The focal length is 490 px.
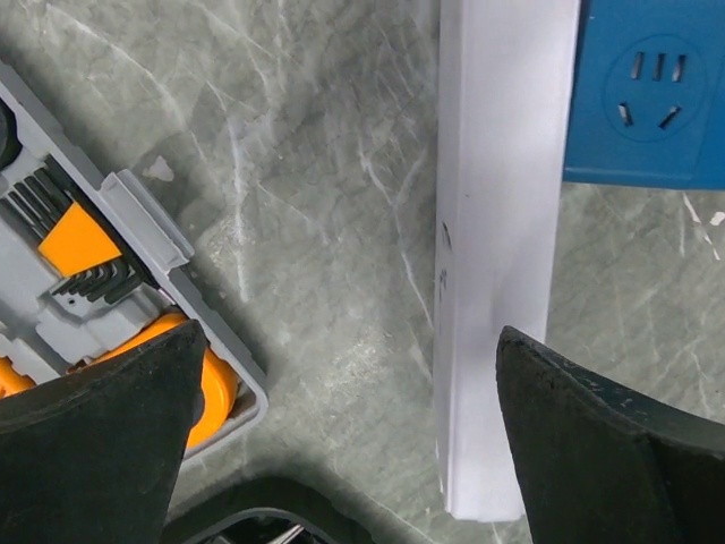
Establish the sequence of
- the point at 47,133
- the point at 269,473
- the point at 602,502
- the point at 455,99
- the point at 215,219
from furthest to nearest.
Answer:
the point at 269,473 > the point at 215,219 > the point at 47,133 > the point at 455,99 > the point at 602,502

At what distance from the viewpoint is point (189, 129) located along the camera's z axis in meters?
0.207

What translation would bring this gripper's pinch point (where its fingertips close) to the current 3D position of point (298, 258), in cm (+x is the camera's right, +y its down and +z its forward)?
(-2.6, -2.4, 7.8)

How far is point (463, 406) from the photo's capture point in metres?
0.164

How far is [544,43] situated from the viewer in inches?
5.04

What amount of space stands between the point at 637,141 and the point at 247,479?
245mm

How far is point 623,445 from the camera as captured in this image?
71 millimetres

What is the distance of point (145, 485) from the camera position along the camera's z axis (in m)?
0.110

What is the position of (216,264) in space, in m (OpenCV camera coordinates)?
(-0.067, -0.003, 0.227)

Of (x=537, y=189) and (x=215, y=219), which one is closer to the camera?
(x=537, y=189)

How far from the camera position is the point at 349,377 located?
9.85 inches

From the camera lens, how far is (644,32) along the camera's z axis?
14.3cm

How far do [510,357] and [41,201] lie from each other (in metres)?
0.190

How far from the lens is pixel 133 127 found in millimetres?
206

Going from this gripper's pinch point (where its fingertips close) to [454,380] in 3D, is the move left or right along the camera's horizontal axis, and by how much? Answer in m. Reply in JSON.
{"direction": "right", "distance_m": 0.035}

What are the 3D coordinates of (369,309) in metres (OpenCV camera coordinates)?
(0.004, 0.018, 0.238)

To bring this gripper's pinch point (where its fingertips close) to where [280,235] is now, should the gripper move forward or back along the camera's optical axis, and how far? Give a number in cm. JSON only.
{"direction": "forward", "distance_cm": 7.5}

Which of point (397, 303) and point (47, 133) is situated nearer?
point (47, 133)

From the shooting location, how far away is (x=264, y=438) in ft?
0.852

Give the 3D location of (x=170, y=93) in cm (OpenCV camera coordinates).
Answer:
(-7.9, -7.3, 20.2)

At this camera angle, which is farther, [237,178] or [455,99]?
[237,178]

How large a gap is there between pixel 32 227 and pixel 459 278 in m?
0.176

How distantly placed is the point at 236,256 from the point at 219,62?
0.082 m

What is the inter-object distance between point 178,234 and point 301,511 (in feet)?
0.491

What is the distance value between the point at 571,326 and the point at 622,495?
7.35 inches

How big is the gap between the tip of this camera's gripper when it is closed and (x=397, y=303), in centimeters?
9.1

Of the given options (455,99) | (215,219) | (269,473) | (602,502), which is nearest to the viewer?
(602,502)
